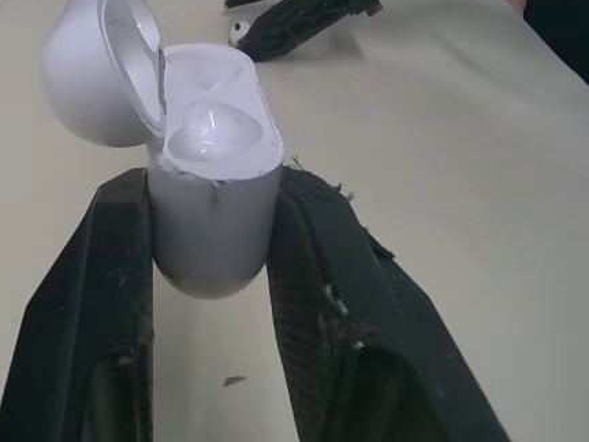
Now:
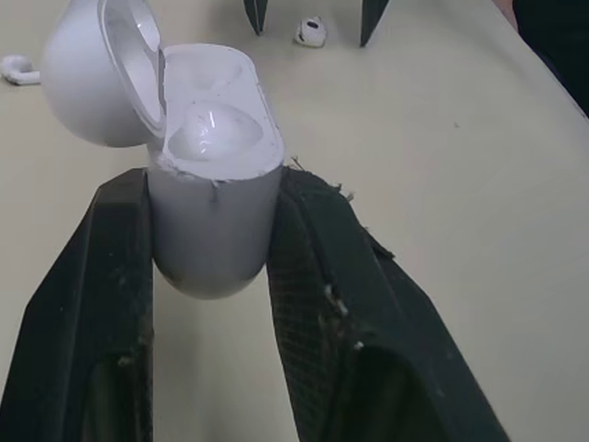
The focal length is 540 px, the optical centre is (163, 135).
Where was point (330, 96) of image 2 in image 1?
[370, 117]
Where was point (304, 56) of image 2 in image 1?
[340, 79]
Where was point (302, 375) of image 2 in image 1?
on the gripper
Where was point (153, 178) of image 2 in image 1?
on the gripper
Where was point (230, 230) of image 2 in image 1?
on the gripper
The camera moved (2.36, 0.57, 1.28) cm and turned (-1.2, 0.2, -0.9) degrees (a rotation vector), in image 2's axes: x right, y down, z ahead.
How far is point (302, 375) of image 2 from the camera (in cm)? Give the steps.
Same point in image 1: it moves with the camera, so can't triangulate
Estimated depth ≈ 7.0 cm
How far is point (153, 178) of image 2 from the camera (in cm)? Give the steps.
Same point in image 1: it moves with the camera, so can't triangulate
Estimated depth ≈ 8.2 cm
